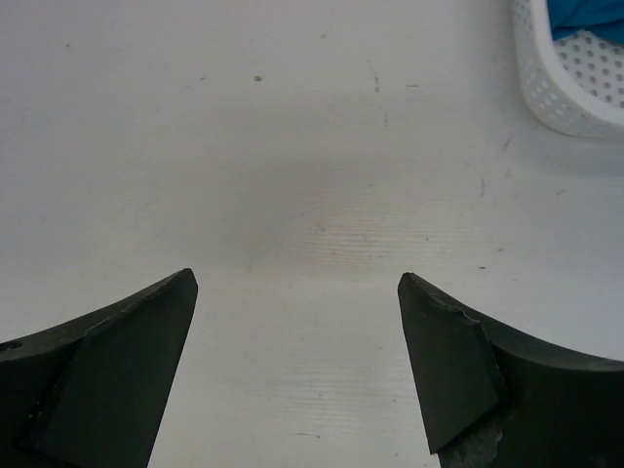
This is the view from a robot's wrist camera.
- Measuring sideways from the teal cloth at 601,17, which edge of the frame, left or right, could a ruler reach only in the longest distance?
= left
- For someone standing in front of the camera and facing it, is the white perforated plastic basket at 566,88 to their right or left?
= left
